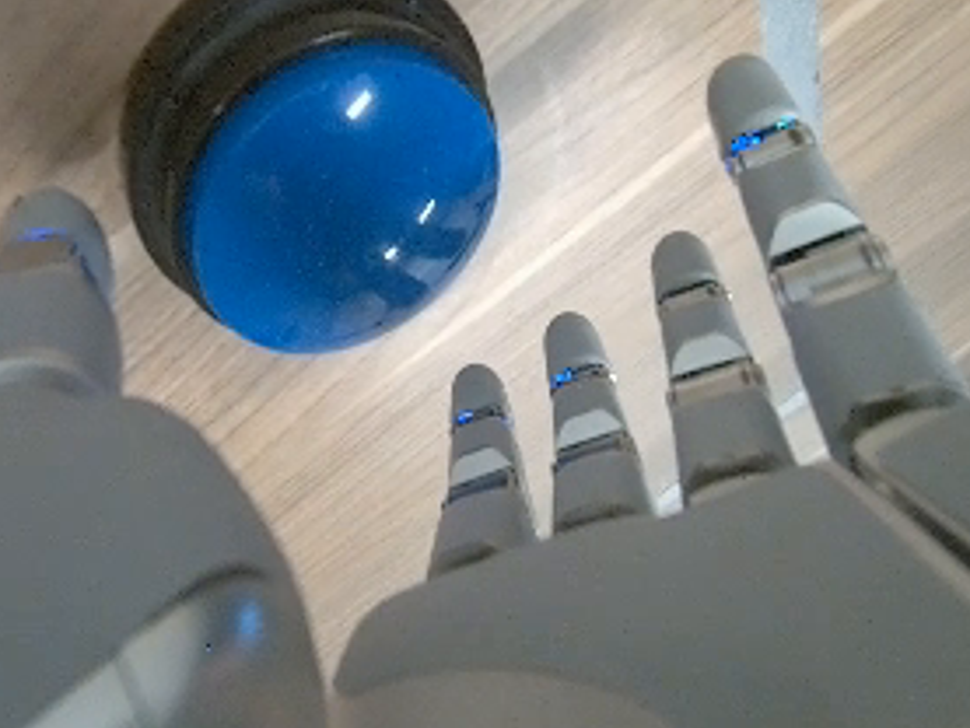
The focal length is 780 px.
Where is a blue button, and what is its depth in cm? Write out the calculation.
Position in the image: (348, 173)
Edge pixels: (218, 316), (456, 79)
Size in the image = √((456 − 218)² + (316 − 79)²) = 336 px
Real size ≈ 6.8 cm
Distance from the camera = focal length × real size ÷ size in the image = 780 × 6.8 ÷ 336 = 15.8 cm
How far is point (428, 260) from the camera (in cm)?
18.4
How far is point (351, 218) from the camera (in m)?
0.17
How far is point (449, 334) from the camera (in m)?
0.27
